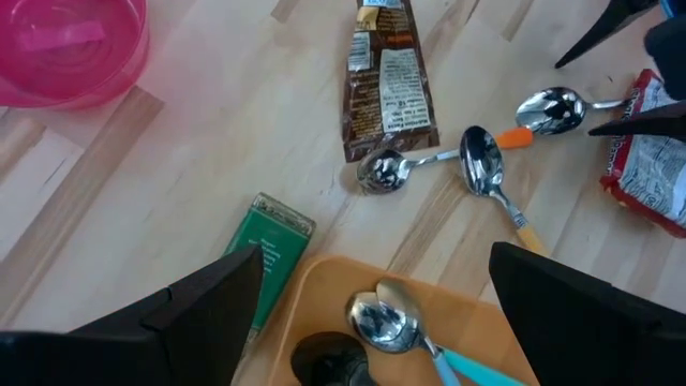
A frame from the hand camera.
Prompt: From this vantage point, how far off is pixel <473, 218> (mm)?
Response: 290 millimeters

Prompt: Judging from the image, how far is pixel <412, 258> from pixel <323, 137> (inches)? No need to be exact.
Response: 5 inches

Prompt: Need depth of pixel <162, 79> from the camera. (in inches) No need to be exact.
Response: 9 inches

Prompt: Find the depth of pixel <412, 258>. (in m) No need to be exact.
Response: 0.28 meters

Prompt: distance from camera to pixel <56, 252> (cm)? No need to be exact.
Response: 22 centimeters

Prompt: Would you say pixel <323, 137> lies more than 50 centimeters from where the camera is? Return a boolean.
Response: false

